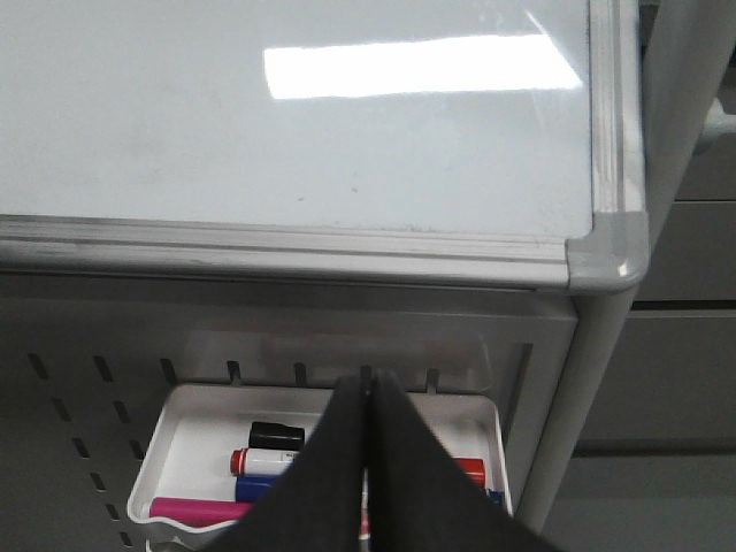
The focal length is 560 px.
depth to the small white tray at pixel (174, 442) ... 13.5 inches
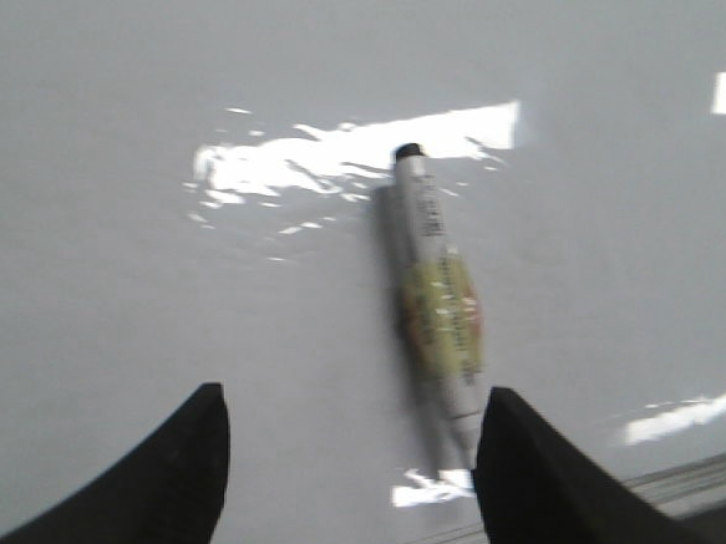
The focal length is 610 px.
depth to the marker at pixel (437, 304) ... 9.2 inches
